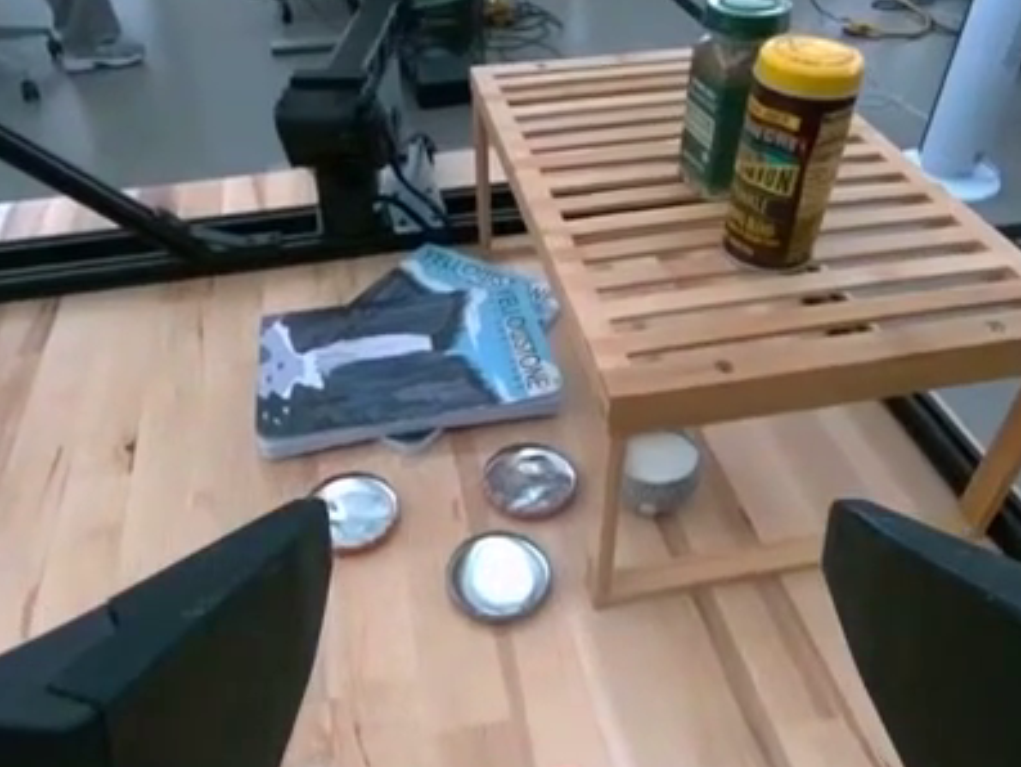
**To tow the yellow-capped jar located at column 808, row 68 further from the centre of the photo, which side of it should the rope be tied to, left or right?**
right

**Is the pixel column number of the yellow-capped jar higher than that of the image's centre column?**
yes

